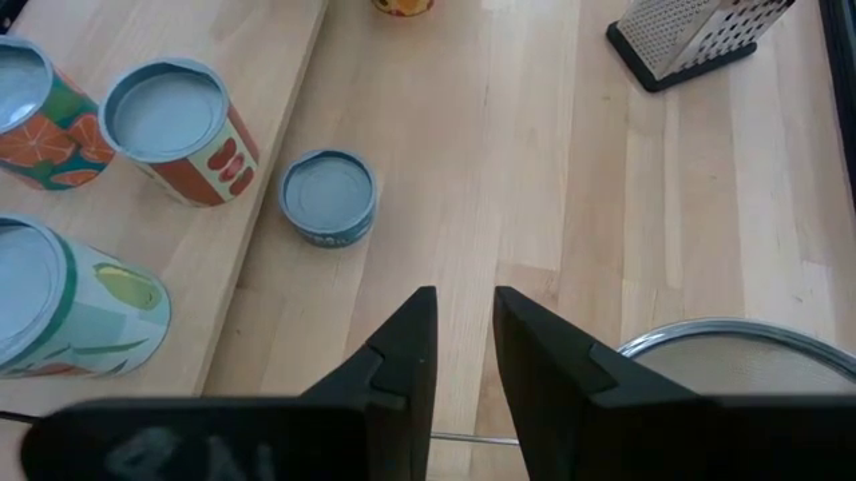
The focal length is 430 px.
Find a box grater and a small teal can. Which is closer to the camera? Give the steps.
Box grater: pixel (676, 38), depth ≈ 33.7 cm
Small teal can: pixel (328, 186), depth ≈ 29.8 cm
Comparison: 29.8 < 33.7
Closer: small teal can
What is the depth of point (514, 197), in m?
0.33
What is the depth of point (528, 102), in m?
0.36
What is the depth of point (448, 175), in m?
0.34
